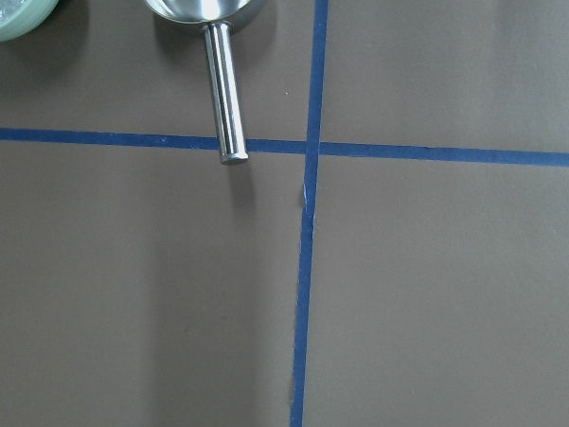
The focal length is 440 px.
How far is pixel <524, 62> from where the picture was taken? Measure in centimetres.
approx. 32.6 cm

Find the distance between pixel <459, 396> and the camera. Measure in centimetres.
approx. 34.2 cm

How far off is pixel <243, 217> from whoever took this picture? Measure in centimetres.
approx. 34.7 cm

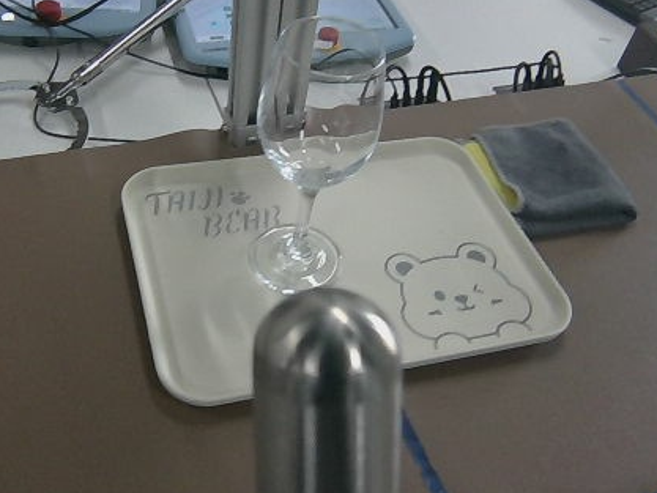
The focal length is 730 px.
How far is pixel <651, 315> from where the picture was taken? Measure in centimetres.
approx. 58.1 cm

Find the distance between pixel <586, 237> and the camera. Measure in centimetres.
approx. 62.9 cm

How far off is pixel <348, 90> from whoever took this picture? Measure in centimetres.
approx. 42.3 cm

